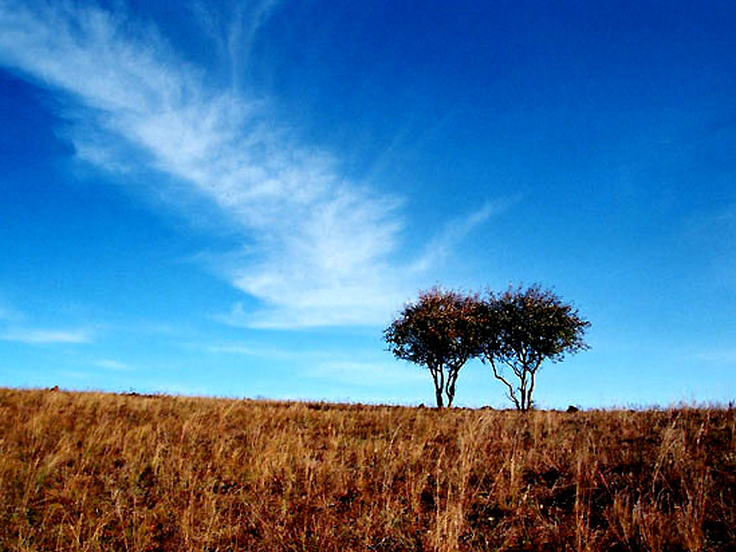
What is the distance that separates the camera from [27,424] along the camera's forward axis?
13671mm

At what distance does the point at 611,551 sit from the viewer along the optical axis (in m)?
6.63

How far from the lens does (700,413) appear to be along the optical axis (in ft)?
44.8

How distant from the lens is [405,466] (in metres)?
10.4

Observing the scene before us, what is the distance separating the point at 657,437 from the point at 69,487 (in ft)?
43.4

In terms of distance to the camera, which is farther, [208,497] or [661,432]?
[661,432]

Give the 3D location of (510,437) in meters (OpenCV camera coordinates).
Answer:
(3.77, 4.30, 12.43)

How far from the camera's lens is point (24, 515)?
338 inches

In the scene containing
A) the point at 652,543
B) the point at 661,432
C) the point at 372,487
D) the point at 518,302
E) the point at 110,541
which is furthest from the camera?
the point at 518,302

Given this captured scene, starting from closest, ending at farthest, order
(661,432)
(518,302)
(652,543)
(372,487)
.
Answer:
(652,543)
(372,487)
(661,432)
(518,302)

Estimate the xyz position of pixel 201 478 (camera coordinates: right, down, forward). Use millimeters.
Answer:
(-3623, 4450, 10295)

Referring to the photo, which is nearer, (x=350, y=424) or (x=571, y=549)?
(x=571, y=549)

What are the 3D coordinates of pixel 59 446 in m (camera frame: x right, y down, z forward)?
(-7.88, 4.39, 12.09)

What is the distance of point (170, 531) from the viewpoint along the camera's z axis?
26.5 feet

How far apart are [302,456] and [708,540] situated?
26.5 feet

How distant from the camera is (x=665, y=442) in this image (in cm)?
963

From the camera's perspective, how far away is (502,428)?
13.8 meters

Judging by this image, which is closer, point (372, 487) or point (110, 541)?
point (110, 541)

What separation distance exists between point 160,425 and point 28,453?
140 inches

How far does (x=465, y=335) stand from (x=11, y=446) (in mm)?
33569

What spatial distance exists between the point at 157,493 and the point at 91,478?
188 cm

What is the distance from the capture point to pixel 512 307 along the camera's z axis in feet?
137

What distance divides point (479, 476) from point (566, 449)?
2649 millimetres
